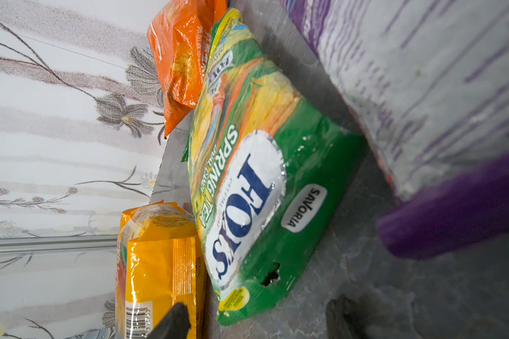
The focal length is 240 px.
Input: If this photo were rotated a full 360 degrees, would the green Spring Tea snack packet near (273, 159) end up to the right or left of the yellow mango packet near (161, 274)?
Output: right
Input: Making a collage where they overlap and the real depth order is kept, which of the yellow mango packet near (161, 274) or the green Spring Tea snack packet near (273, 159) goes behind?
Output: the yellow mango packet
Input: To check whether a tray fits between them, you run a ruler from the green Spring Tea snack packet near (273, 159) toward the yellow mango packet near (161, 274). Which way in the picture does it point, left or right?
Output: left
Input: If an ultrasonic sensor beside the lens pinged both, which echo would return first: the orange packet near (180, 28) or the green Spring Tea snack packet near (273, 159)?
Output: the green Spring Tea snack packet
